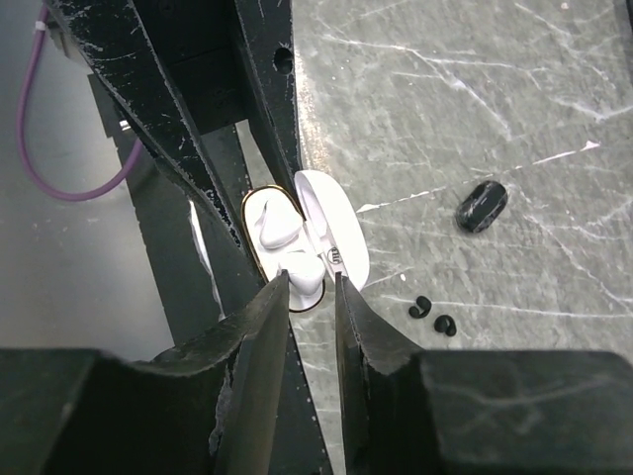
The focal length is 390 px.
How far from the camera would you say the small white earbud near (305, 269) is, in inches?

Around 5.8 inches.

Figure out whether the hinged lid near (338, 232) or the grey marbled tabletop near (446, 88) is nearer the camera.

Pretty sure it's the hinged lid.

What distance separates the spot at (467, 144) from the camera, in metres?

Roughly 0.455 metres from the viewpoint.

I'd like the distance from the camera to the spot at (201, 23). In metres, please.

It's about 0.142 metres away.

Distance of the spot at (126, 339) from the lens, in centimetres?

About 38.3 centimetres from the camera.

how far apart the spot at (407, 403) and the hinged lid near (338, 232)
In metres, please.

Looks like 0.102 metres.

